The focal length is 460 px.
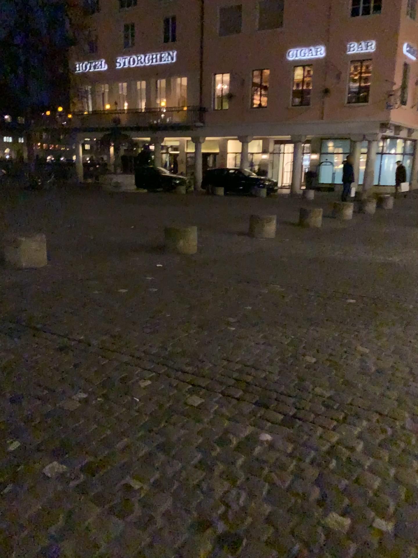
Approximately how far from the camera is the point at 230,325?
12.4 ft

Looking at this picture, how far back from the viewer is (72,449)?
82.6 inches

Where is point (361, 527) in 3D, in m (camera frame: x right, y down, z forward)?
(0.55, 0.91, 1.66)

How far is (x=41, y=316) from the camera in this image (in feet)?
13.0

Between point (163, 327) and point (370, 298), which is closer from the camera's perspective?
point (163, 327)

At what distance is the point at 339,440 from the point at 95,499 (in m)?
1.13

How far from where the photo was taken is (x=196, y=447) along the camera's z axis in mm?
2119

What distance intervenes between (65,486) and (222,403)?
0.94 m

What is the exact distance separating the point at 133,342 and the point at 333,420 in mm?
1581

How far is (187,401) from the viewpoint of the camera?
2529mm

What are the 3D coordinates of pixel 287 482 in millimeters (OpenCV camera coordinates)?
(325, 857, 1896)

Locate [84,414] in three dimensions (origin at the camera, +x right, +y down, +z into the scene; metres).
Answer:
(-0.64, 0.73, 2.39)

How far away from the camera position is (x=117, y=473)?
1.94 m

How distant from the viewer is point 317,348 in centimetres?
330

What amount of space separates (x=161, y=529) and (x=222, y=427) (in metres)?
0.70

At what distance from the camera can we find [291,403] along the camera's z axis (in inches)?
99.5

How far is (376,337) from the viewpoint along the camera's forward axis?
3.52m

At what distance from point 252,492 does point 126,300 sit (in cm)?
282

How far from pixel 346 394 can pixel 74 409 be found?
1509 mm
